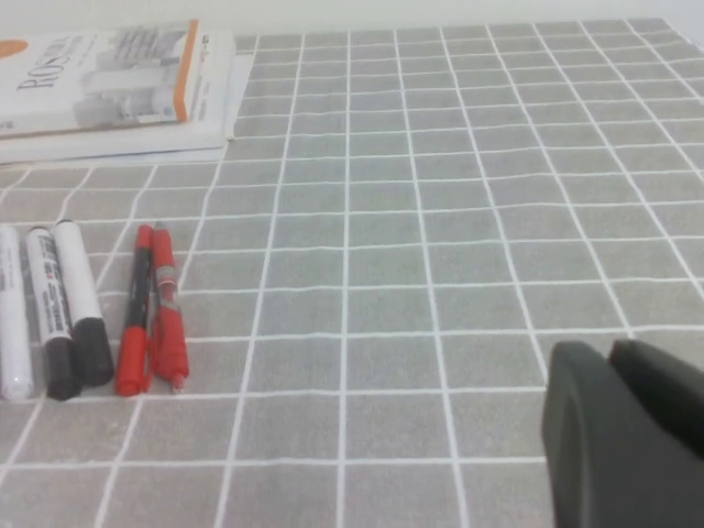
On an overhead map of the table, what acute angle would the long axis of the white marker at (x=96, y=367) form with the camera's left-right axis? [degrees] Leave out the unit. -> 66
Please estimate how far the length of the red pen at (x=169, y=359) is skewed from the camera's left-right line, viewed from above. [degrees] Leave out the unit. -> 74
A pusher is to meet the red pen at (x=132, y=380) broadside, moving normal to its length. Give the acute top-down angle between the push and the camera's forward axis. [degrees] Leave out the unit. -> 80
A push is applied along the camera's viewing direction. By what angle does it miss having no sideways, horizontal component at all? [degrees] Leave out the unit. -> 53
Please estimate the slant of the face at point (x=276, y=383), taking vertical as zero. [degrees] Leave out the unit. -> 90
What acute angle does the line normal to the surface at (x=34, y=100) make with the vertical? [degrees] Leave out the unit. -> 2
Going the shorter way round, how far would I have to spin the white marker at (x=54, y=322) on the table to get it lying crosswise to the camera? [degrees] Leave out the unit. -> 65
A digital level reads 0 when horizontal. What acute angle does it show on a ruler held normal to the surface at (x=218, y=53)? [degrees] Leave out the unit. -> 71
